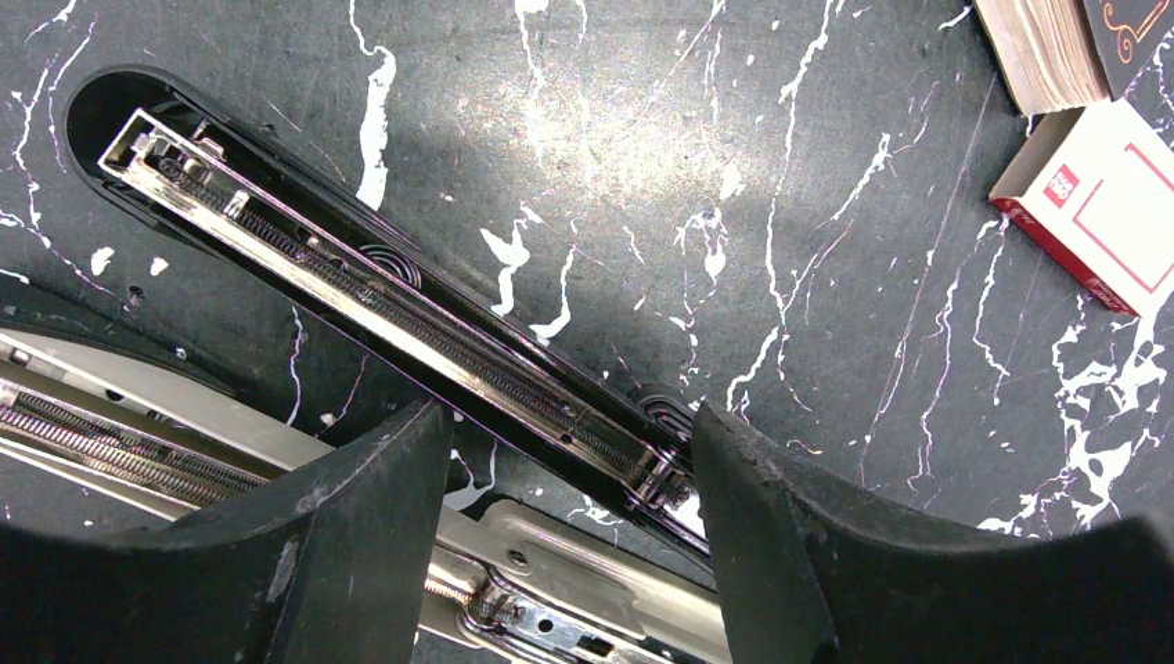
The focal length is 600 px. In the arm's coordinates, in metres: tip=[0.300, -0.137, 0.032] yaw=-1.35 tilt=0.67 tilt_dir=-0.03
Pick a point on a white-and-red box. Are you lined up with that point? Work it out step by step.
White-and-red box: at (1081, 190)
Spot straight below the gripper: (562, 400)
Offset right in the picture ≈ 0.152 m
Offset up in the picture ≈ 0.054 m
Picture right, in the arm's axes = (cos(yaw), sin(yaw)) = (cos(-1.35), sin(-1.35)) = (0.219, -0.976)
Picture up, in the arm's axes = (-sin(yaw), cos(yaw)) = (0.976, 0.219)
Move = offset right × picture right + offset up × picture up = 0.152 × (0.219, -0.976) + 0.054 × (0.976, 0.219) = (0.086, -0.137) m
Goal = tip + move = (0.300, -0.137) + (0.086, -0.137) = (0.386, -0.274) m
Length of the move = √(0.086² + (-0.137)²) = 0.162 m
Lined up (within 0.02 m)? 0.162 ≥ 0.02, so no
